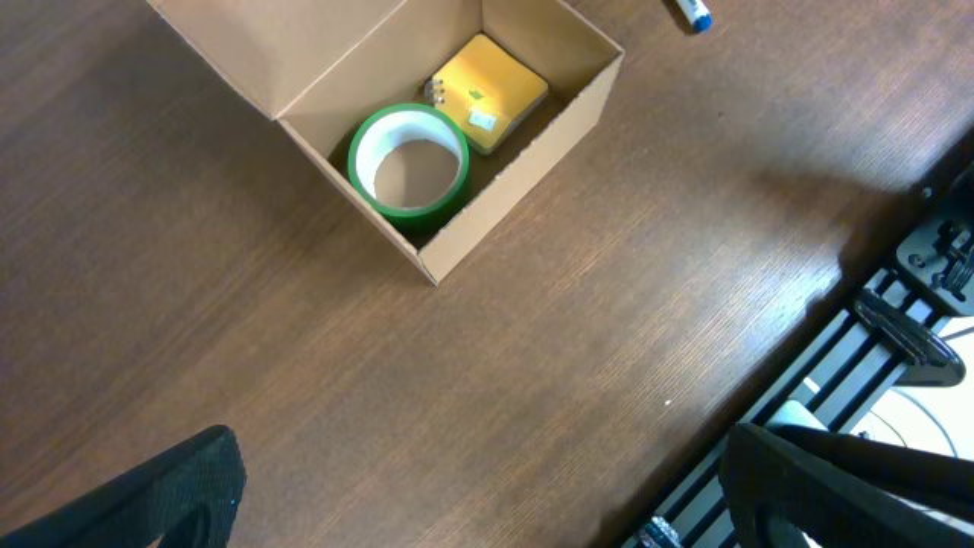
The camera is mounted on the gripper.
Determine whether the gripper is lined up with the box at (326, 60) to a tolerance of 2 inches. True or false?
False
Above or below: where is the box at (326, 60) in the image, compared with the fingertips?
Above
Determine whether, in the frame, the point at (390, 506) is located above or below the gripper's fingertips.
Below
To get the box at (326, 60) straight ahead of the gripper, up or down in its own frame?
Up
